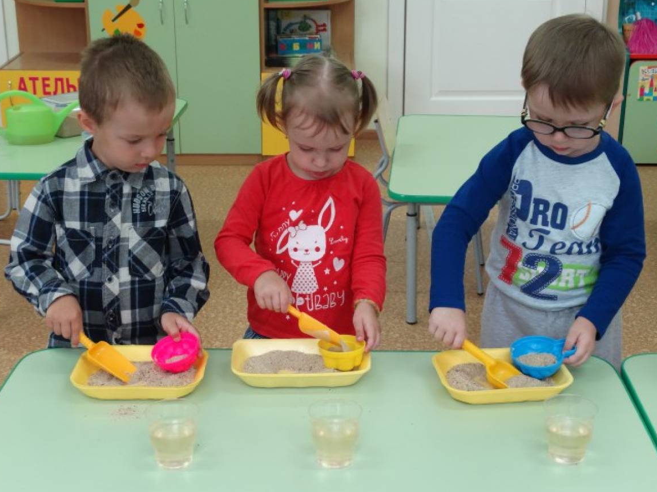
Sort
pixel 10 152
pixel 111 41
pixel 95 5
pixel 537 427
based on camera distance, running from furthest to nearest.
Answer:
pixel 95 5
pixel 10 152
pixel 111 41
pixel 537 427

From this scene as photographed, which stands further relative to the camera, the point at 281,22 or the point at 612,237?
the point at 281,22

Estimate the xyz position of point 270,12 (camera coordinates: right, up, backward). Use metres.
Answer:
(-0.30, 1.23, -4.65)

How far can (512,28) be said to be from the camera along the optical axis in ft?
15.6

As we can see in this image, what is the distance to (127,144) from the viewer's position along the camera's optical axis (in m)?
1.39

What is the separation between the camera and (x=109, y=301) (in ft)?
5.02

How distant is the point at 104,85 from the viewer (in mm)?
1387

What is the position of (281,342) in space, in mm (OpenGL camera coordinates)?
(-74, -152, -1385)

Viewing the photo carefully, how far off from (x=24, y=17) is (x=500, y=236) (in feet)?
12.5

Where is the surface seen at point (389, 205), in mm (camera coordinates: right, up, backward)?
(223, 150, -3244)

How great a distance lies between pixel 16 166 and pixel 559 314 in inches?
66.3

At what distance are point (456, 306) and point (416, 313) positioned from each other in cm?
163

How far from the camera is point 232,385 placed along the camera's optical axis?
4.22 feet

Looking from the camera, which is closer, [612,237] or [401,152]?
[612,237]

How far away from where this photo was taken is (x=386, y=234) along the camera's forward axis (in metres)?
3.67

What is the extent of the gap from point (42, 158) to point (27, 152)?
9 centimetres

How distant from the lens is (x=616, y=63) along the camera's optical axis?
1318 millimetres

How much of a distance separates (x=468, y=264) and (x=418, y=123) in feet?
2.16

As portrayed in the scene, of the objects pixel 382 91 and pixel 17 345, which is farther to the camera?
pixel 382 91

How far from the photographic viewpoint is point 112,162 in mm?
1437

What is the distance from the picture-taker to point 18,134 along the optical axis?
275 cm

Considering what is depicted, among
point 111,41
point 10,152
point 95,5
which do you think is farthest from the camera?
point 95,5

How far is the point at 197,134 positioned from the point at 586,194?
3.31m
